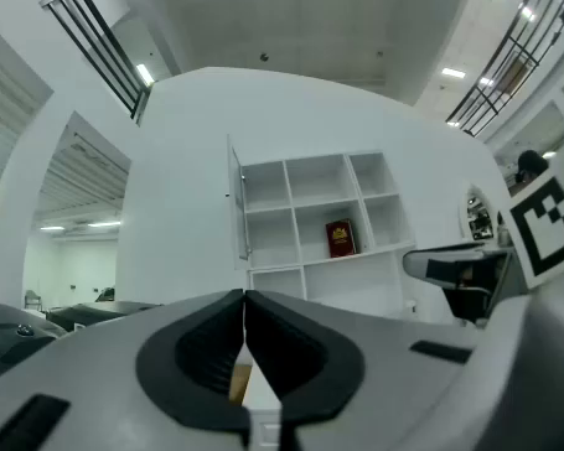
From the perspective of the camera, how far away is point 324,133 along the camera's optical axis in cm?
135.8

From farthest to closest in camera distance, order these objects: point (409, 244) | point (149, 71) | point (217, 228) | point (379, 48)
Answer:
point (379, 48) → point (149, 71) → point (217, 228) → point (409, 244)

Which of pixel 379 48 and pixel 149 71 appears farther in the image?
pixel 379 48

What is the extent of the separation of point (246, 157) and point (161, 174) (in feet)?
2.365

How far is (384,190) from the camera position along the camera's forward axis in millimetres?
1132

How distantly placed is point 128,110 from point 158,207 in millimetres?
1310

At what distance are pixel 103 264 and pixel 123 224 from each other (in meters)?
3.455

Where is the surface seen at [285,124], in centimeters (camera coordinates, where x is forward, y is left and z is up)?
(137.1, -5.4, 80.2)

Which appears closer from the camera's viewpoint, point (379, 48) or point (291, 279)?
point (291, 279)

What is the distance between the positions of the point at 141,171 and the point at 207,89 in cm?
106.8

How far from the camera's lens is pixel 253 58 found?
291.4cm

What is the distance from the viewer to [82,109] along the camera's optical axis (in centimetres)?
68.0

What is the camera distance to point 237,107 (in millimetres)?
1417

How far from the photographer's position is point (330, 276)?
1160mm

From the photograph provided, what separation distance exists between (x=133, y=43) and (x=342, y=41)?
407.5cm

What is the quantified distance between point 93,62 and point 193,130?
4.274 ft

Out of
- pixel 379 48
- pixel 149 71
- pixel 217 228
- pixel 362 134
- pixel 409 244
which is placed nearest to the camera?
pixel 409 244

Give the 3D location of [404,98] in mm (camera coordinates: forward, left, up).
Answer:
(3325, -2845, 2625)

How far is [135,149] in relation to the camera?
133.1 centimetres

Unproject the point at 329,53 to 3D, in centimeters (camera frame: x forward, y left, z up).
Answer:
(302.2, -119.1, 353.4)

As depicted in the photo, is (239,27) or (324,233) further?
(239,27)

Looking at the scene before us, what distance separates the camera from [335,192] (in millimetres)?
1244

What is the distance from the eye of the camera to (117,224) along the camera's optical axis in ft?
8.606
